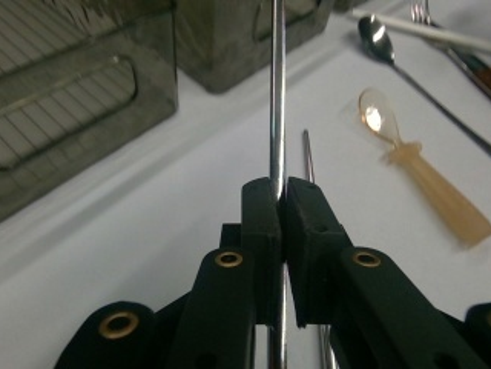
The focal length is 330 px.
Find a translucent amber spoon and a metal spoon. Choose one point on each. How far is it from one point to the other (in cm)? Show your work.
Translucent amber spoon: pixel (462, 216), depth: about 20.5 cm
Metal spoon: pixel (376, 40), depth: about 29.6 cm
Offset across the image: about 14.9 cm
Depth offset = 29.6 - 20.5 = 9.1 cm
Distance = sqrt(offset across the image^2 + depth offset^2) = sqrt(14.9^2 + 9.1^2) = 17.5 cm
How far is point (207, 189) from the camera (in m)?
0.207
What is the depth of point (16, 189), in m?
0.172
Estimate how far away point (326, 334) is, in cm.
16.6
